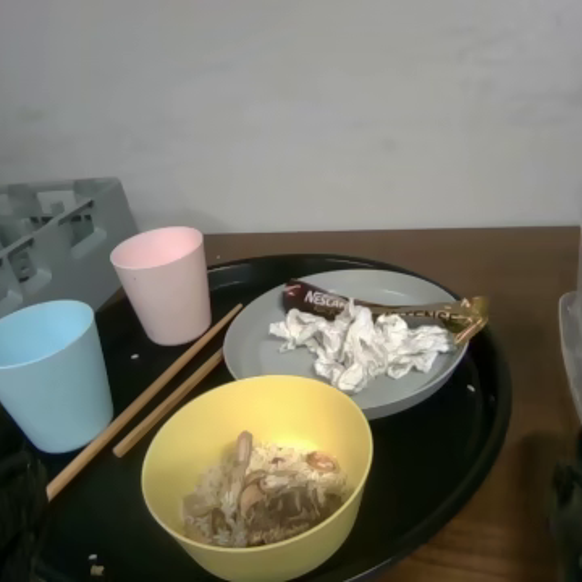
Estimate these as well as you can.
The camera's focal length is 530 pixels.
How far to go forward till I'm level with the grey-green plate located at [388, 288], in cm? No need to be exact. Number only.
35
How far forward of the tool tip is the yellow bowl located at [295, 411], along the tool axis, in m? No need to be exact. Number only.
0.19
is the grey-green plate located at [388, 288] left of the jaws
No.
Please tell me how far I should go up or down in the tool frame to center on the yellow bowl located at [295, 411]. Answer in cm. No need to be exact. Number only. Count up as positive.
-13
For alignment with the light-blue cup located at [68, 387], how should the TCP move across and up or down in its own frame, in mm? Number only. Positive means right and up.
-141, -119
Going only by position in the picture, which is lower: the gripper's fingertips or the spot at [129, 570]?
The spot at [129, 570].
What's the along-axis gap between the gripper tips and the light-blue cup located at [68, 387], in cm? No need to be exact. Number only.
20
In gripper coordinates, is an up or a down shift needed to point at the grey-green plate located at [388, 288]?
down
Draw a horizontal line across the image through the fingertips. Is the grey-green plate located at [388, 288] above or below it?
Above.
